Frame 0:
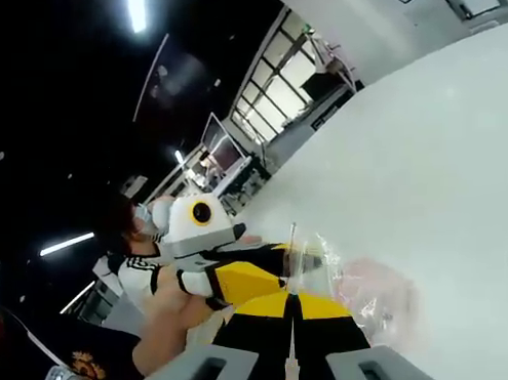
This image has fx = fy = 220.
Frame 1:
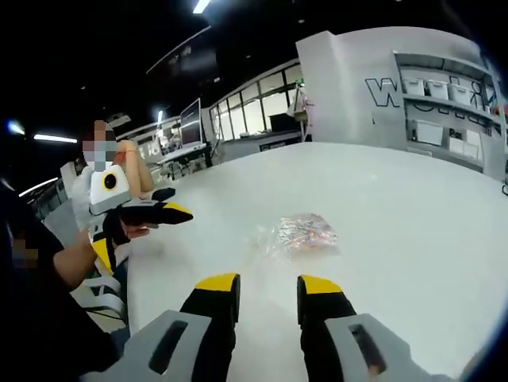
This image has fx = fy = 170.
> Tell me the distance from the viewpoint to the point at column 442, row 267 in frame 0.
About 11 cm
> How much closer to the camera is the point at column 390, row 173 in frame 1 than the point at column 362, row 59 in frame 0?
169 cm
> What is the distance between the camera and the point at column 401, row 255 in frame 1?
About 16 cm
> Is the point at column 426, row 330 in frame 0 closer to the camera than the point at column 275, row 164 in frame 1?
Yes
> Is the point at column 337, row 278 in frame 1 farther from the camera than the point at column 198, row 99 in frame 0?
No
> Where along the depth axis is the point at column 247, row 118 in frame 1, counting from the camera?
About 478 cm
